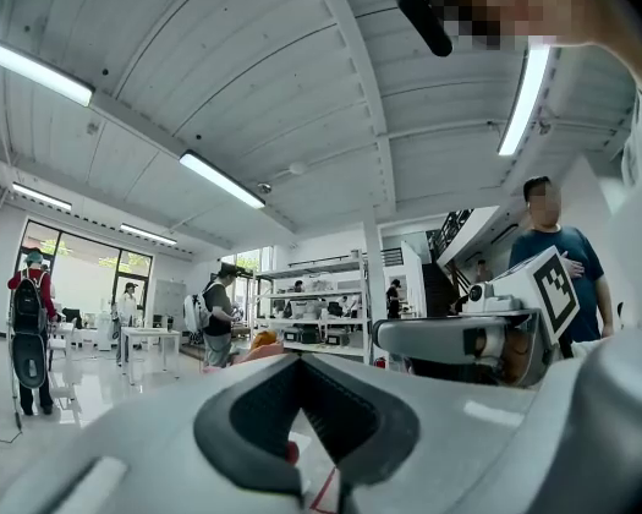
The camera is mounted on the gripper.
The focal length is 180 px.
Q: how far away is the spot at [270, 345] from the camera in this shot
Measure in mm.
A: 1492 mm
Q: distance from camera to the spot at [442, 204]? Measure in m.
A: 2.815 m
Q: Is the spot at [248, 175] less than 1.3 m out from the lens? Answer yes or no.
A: no
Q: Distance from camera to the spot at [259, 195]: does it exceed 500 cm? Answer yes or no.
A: no
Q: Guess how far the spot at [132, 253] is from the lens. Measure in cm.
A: 351.6 cm
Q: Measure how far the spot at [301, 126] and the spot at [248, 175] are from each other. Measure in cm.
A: 100.7 cm
